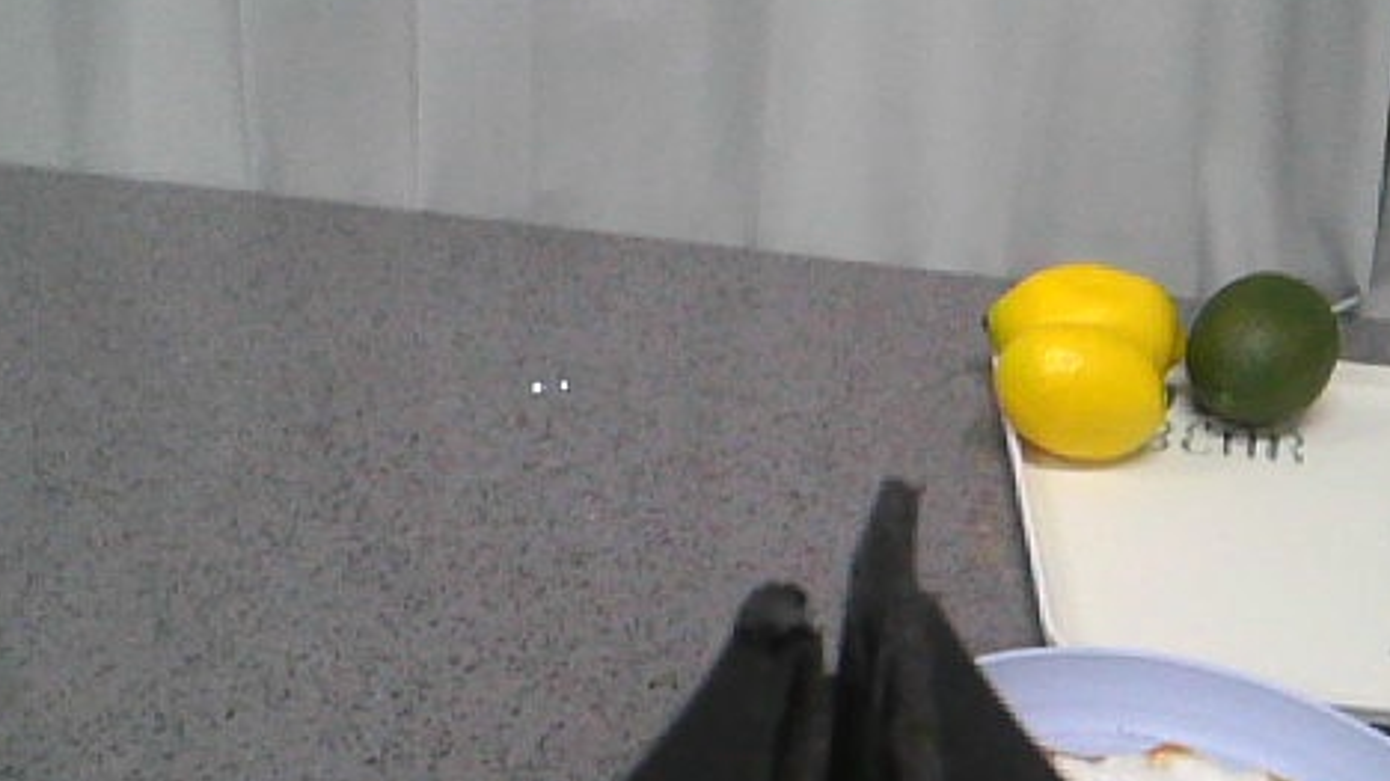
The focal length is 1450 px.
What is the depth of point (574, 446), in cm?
60.8
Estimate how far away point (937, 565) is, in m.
0.560
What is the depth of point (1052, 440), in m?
0.618
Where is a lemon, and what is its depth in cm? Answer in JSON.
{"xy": [1082, 396], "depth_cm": 60.6}
